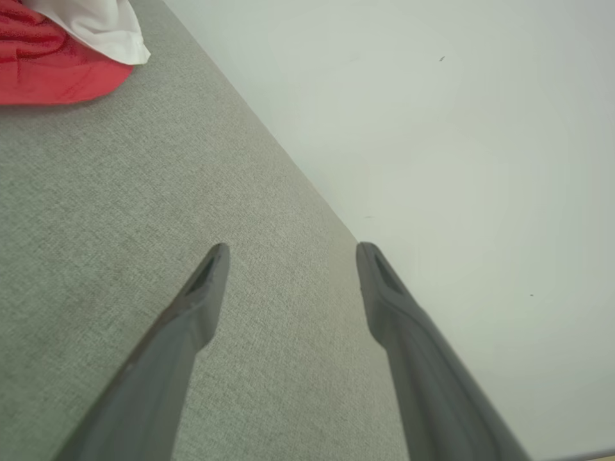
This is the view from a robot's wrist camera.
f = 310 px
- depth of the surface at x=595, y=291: 27.8 inches
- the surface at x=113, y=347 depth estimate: 5.3 inches
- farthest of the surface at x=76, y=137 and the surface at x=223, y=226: the surface at x=223, y=226
